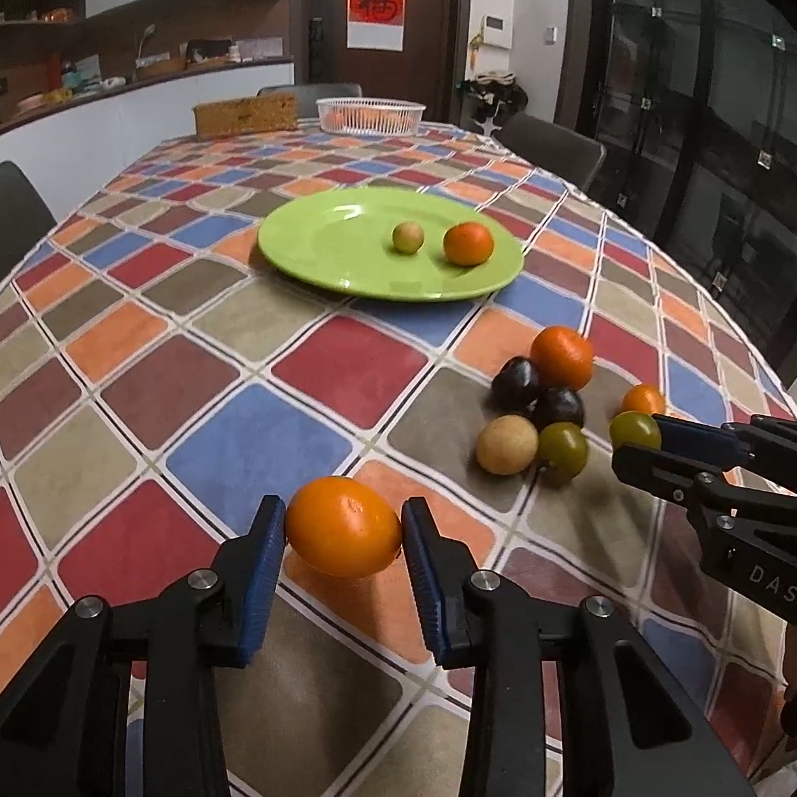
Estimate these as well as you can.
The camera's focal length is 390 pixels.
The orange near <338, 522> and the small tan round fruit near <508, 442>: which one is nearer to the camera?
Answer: The orange.
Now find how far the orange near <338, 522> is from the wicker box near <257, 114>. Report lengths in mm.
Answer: About 993 millimetres.
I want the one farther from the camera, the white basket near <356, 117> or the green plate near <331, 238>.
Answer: The white basket.
